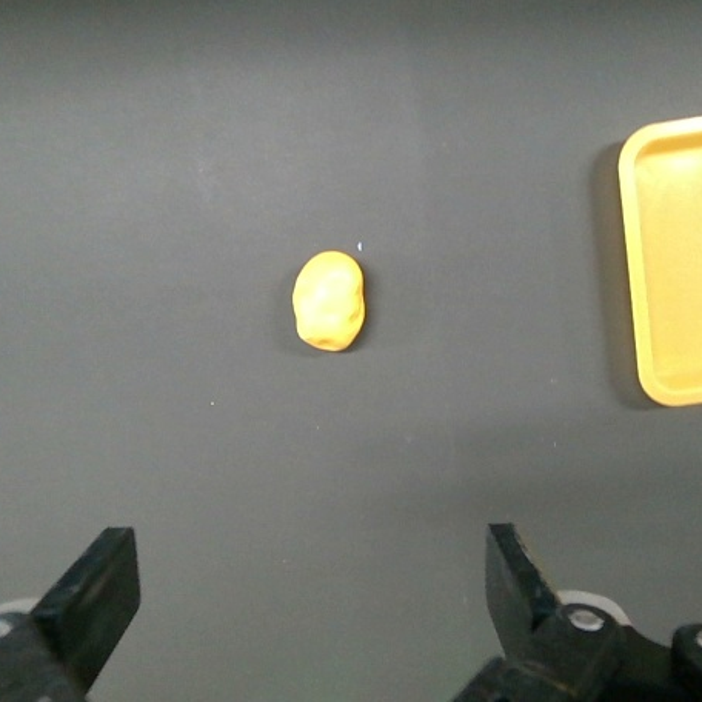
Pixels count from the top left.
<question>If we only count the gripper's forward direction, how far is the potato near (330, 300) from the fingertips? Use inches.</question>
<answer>15.2 inches</answer>
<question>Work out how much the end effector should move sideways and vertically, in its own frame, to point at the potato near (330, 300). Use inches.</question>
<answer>left 0.4 inches and up 2.5 inches</answer>
